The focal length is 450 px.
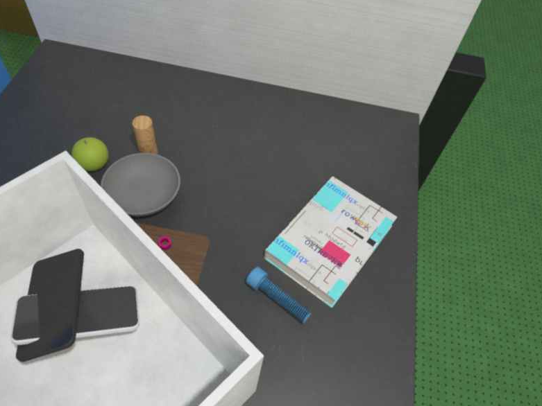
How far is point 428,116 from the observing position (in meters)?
1.61

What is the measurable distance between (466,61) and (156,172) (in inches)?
45.37

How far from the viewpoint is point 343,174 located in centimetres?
84.8

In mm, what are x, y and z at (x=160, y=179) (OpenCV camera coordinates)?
(-195, -41, 801)

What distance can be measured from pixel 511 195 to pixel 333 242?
5.240ft

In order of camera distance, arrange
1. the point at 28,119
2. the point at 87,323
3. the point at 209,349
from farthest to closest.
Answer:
the point at 28,119 → the point at 209,349 → the point at 87,323

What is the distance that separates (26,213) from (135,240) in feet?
0.58

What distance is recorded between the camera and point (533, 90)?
95.47 inches

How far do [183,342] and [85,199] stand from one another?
252mm

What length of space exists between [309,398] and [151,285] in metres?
0.28

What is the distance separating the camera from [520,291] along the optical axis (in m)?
1.73

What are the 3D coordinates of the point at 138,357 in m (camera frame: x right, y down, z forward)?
(-0.184, 0.215, 0.627)

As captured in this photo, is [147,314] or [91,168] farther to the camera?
[91,168]

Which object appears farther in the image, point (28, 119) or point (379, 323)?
point (28, 119)

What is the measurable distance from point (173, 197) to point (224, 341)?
11.73 inches

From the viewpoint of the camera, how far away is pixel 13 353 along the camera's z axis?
2.026 ft

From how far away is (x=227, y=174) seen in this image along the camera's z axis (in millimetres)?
827

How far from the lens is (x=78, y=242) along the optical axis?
28.35 inches

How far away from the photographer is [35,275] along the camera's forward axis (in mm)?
635

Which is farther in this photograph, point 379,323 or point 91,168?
point 91,168

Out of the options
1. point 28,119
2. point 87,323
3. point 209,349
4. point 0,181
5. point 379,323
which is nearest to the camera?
point 87,323

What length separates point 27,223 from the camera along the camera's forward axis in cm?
63.0

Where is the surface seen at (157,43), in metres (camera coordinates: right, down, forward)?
(-0.239, -0.334, 0.949)
